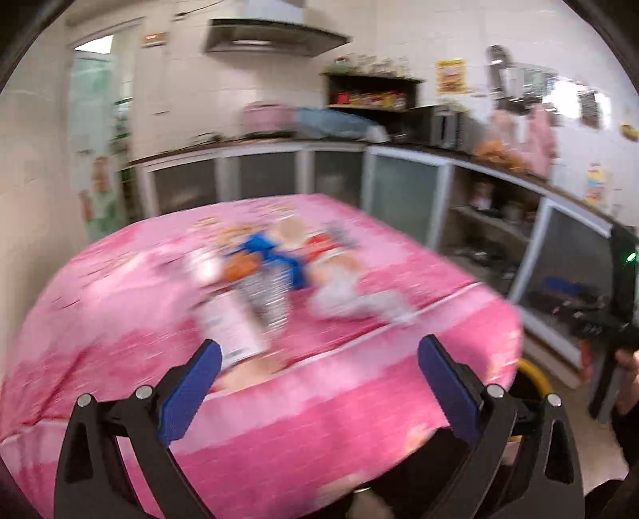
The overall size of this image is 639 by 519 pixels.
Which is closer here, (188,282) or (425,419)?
(425,419)

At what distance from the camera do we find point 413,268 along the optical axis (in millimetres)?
419

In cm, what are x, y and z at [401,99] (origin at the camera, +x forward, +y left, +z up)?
(159.4, -68.7, 143.5)

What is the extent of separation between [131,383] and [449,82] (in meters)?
2.161

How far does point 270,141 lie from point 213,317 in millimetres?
1201

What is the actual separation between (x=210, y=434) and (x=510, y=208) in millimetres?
1542

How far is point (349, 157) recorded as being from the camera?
1496mm

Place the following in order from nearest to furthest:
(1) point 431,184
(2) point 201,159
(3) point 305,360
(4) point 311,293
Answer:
(3) point 305,360 < (4) point 311,293 < (2) point 201,159 < (1) point 431,184

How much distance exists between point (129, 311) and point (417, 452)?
39.5 cm

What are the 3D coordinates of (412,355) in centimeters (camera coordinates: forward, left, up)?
(24.4, -10.1, -9.2)

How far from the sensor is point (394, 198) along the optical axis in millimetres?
1412

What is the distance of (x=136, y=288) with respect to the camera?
0.326m

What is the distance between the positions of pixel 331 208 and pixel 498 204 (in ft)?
3.567

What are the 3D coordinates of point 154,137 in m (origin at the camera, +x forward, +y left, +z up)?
(1.220, 1.141, 0.926)

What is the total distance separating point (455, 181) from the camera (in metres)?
1.089

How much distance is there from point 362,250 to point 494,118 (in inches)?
50.53

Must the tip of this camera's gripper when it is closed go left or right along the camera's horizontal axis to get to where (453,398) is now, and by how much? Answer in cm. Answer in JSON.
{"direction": "right", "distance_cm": 5.0}

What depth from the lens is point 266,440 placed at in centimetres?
16.0

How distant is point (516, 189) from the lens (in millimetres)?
1015

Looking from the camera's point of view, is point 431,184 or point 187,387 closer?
point 187,387

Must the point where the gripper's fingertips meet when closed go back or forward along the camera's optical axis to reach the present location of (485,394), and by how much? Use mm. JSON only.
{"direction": "back", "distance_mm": 69}

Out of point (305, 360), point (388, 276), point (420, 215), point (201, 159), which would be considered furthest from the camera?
point (420, 215)

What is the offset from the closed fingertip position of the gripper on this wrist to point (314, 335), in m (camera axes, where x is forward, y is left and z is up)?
(0.138, 0.005, -0.038)

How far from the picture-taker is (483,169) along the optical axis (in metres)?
0.857

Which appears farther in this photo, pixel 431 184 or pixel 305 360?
pixel 431 184

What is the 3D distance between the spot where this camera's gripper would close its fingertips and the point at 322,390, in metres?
0.105

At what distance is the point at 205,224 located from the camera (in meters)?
0.566
